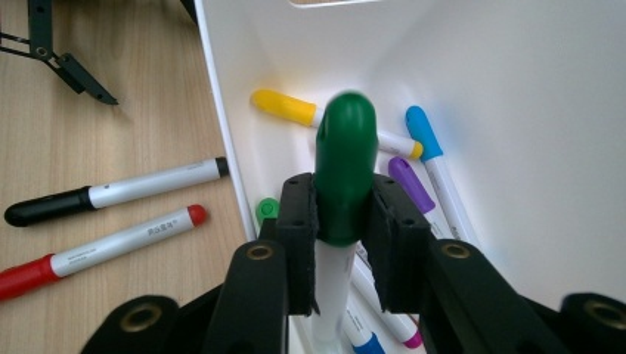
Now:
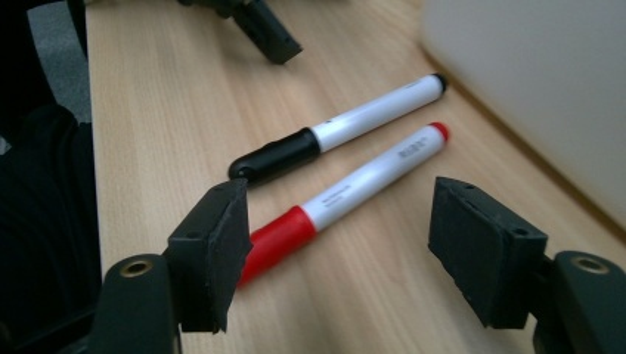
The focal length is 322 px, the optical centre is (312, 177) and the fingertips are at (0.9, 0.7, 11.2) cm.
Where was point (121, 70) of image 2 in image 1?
out of view
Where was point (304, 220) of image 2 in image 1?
[46, 270]
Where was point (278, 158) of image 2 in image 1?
[48, 210]
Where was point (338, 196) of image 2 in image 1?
[83, 256]
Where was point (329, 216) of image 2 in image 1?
[72, 268]
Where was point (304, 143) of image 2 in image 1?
[77, 201]
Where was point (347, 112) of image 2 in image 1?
[127, 180]
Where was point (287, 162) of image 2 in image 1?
[61, 213]
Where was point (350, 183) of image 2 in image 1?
[97, 247]
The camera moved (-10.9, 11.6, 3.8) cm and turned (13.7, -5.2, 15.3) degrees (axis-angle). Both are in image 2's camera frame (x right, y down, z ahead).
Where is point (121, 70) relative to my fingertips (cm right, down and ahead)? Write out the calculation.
Same point in image 1: out of view, so can't triangulate
Depth ≈ 21.1 cm
Right of the camera = (x − centre x) × depth / focal length = (121 − 312) × 21.1 / 322 = -12.5 cm
Down from the camera = (y − centre y) × depth / focal length = (70 − 177) × 21.1 / 322 = -7.0 cm
From the fingertips = (right, down, depth) − fingertips = (-12.5, -7.0, 21.1) − (0.9, 0.7, 11.2) = (-13.4, -7.7, 9.9) cm
Between the fingers? no
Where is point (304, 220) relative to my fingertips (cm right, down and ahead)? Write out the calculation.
Same point in image 1: (46, 270)
Lens distortion: small
Corrected for the turn = (46, 270) rotated by (-13.7, 5.2, -15.3) degrees = (107, 421)
Parallax in y = 421 − 220 = 201 px
Pixels from centre = 421 − 177 = 244 px
Depth = (focal length × move down − pixels from centre × move ahead) / parallax = (322 × 11.6 − 244 × 3.8) / 201 = (3735.2 − 927.2) / 201 = 2808 / 201 = 14.0 cm
Right of the camera = (x − centre x) × depth / focal length = (304 − 312) × 14.0 / 322 = -0.3 cm
Down from the camera = (y − centre y) × depth / focal length = (220 − 177) × 14.0 / 322 = 1.9 cm
From the fingertips = (right, down, depth) − fingertips = (-0.3, 1.9, 14.0) − (0.9, 0.7, 11.2) = (-1.2, 1.2, 2.8) cm
Between the fingers? no
